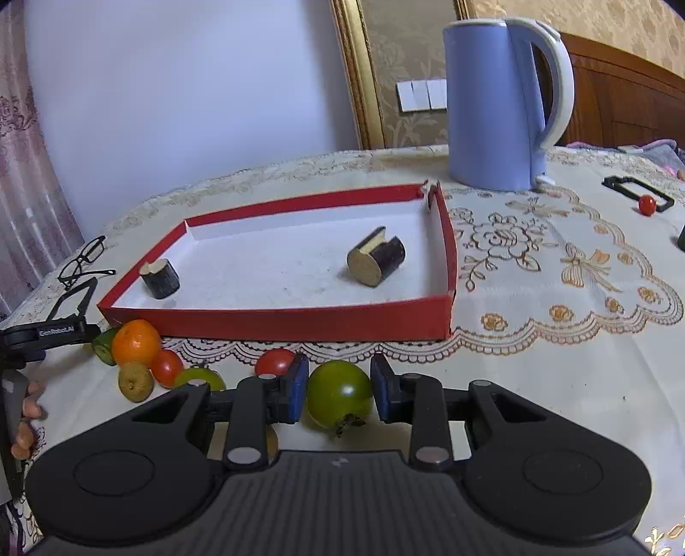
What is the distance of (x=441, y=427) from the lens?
6.6 cm

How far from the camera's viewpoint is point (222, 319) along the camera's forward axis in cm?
20.8

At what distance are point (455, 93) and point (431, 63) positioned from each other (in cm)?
54.0

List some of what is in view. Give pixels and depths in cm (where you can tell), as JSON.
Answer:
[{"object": "yellow-green fruit", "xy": [199, 379]}, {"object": "red tray", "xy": [278, 321], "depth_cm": 19.9}, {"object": "small brownish fruit", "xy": [136, 382], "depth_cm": 18.2}, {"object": "red cherry tomato", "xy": [276, 362], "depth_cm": 17.4}, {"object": "blue electric kettle", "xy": [497, 107], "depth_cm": 30.5}, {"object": "tablecloth", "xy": [557, 342], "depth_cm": 16.3}]

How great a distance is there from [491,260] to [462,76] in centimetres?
24.8

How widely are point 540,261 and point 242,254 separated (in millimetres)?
291

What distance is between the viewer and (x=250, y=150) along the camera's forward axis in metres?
0.931

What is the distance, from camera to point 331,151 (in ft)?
3.091

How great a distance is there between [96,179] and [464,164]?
1259 millimetres

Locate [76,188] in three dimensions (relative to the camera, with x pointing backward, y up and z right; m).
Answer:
(-0.940, 0.392, -1.064)

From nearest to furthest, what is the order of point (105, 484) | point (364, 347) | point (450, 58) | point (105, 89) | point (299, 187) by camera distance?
point (105, 484) < point (364, 347) < point (450, 58) < point (299, 187) < point (105, 89)

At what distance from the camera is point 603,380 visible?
0.426 feet

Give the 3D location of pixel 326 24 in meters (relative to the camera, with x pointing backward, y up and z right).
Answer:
(-0.715, 0.769, -0.033)

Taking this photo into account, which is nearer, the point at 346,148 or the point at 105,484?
the point at 105,484

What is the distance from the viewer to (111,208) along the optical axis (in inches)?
39.60

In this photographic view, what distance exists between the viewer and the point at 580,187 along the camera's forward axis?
1.109 feet

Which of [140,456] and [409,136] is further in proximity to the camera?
[409,136]

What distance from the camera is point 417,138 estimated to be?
84.0cm
